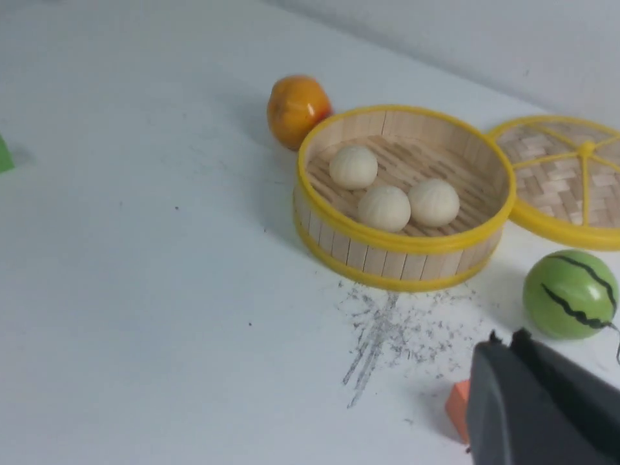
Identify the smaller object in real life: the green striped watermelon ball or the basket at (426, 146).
the green striped watermelon ball

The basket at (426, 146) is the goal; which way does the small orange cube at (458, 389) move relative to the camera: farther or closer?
farther

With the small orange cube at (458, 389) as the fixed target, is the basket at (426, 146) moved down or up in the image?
down

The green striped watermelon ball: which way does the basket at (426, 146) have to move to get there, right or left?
right

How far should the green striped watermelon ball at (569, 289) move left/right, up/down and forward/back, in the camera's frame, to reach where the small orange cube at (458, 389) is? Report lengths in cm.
10.3 cm to the left / 7.4 cm down / 3.6 cm back

